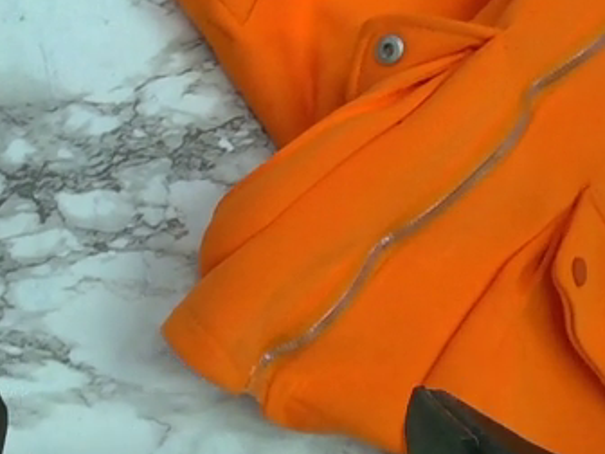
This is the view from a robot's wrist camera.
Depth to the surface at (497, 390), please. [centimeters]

Approximately 36.7cm

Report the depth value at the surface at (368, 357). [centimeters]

Approximately 35.2cm

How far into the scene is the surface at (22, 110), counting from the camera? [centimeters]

Approximately 35.9cm

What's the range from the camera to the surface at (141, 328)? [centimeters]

Approximately 35.2cm

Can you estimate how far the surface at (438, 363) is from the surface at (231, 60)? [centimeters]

Approximately 19.6cm

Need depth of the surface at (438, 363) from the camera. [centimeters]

Approximately 36.5cm

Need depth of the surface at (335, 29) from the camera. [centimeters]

Approximately 41.0cm

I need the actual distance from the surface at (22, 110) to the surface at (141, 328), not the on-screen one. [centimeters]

Approximately 12.7cm

